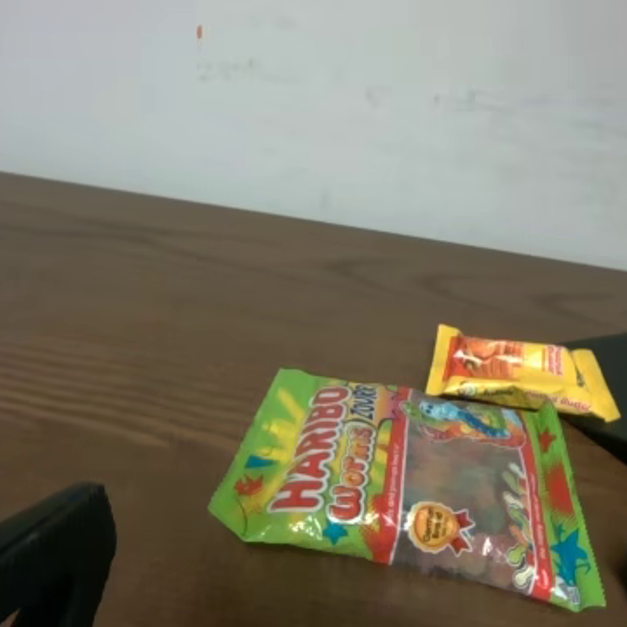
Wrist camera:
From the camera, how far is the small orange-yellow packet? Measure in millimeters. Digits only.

377

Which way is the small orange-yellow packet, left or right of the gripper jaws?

right

